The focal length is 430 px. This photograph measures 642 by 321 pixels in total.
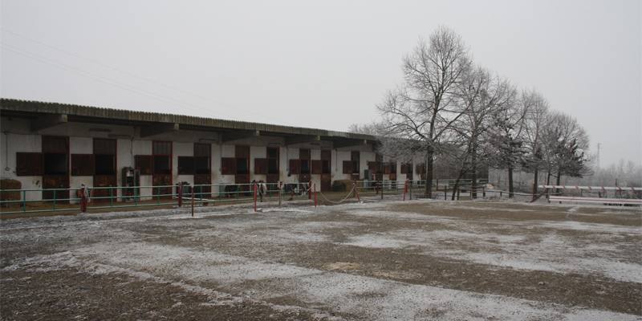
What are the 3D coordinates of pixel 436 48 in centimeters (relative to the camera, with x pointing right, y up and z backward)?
(821, 793, -3081)

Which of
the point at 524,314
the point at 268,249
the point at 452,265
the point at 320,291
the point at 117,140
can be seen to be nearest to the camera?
the point at 524,314

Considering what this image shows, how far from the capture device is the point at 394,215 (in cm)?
1711

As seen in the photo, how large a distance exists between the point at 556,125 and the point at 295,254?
4960 centimetres

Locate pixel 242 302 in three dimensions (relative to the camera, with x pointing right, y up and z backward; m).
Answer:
(-1.03, -1.87, -5.72)

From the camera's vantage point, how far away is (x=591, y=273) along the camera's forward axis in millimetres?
7418

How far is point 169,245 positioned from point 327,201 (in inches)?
580

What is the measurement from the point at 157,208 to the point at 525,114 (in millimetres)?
37138

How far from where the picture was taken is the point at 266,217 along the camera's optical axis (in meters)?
15.9

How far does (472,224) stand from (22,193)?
58.0 ft

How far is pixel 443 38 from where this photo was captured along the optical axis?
30984 millimetres

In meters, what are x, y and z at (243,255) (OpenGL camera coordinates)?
(-1.56, -1.92, -8.79)

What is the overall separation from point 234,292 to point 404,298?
2378 millimetres

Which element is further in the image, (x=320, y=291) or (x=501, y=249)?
(x=501, y=249)

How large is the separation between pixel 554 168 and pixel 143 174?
131 ft

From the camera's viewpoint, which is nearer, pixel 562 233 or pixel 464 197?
pixel 562 233

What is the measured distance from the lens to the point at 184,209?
18203mm

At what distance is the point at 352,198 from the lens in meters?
26.8

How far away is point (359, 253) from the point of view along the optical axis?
9.08 metres

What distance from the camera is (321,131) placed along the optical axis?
98.0 feet

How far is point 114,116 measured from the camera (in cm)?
1916

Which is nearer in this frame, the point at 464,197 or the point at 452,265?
the point at 452,265

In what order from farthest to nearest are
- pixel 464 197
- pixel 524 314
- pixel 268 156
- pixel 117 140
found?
pixel 464 197
pixel 268 156
pixel 117 140
pixel 524 314
